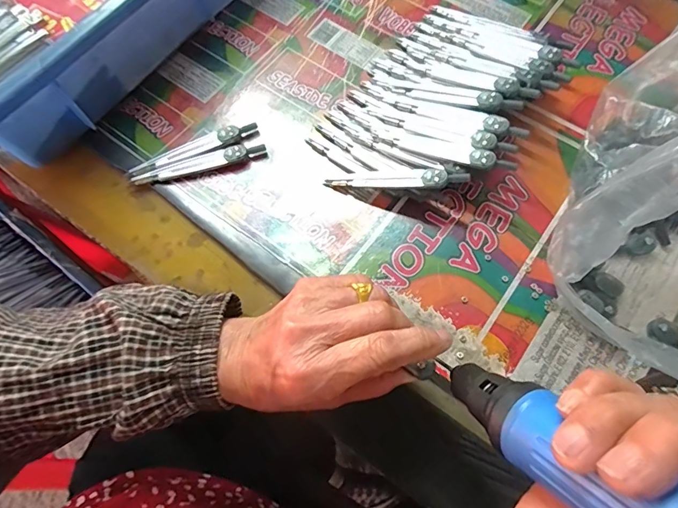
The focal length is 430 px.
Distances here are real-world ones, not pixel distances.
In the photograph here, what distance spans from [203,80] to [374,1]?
7.21 inches

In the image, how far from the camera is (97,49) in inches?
13.03

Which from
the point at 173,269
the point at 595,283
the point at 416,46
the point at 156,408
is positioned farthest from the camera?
the point at 416,46

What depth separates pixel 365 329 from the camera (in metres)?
0.219

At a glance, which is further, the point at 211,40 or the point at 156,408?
the point at 211,40

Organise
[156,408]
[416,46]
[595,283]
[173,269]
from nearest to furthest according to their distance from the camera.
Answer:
[156,408]
[595,283]
[173,269]
[416,46]

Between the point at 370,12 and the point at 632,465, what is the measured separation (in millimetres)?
421

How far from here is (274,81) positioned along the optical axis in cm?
39.0

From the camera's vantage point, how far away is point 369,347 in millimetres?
211

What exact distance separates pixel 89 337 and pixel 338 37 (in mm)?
327

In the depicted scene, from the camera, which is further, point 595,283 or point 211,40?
point 211,40

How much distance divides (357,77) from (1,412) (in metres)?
0.352

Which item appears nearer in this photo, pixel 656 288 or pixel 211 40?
pixel 656 288

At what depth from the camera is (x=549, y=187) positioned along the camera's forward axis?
0.333 meters

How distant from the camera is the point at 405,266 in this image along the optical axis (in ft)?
1.034

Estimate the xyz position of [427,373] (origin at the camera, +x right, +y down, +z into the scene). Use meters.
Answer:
(0.051, 0.069, 0.246)

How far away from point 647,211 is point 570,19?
23.1 centimetres

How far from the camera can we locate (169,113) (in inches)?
15.11

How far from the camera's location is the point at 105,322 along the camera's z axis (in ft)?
0.886

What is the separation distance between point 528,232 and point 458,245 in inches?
2.15

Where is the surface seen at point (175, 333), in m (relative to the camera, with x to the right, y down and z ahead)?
(-0.099, 0.049, 0.266)

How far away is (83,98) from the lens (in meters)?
0.354

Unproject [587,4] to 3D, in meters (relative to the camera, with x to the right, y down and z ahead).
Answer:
(0.239, -0.239, 0.400)
